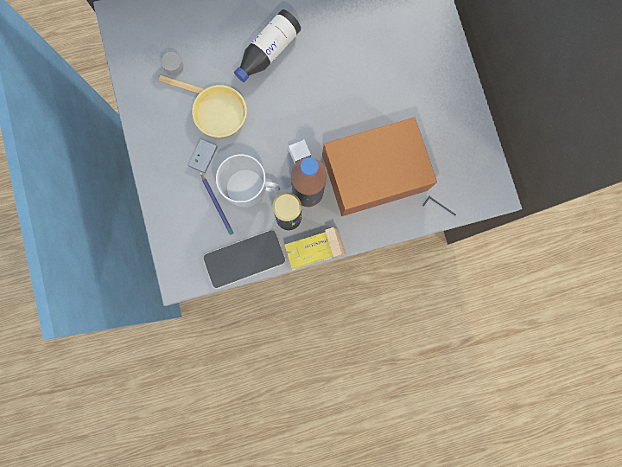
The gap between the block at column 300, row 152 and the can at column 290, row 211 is 3.4 in.
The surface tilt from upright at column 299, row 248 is 90°.
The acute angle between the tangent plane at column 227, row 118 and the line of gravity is 90°.
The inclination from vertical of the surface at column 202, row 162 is 88°.
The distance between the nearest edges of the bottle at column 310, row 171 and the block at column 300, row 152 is 1.2 in.
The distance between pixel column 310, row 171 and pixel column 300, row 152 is 7.5 in.
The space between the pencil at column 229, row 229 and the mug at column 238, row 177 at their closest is 0.9 in.
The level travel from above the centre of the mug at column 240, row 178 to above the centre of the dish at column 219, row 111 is 6.7 in.
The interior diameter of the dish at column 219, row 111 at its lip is 4.2 in.
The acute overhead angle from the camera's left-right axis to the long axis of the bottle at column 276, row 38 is 50°.
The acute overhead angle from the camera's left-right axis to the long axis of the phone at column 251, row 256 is 20°.
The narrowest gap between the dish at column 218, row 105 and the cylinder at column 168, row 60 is 2.8 in.
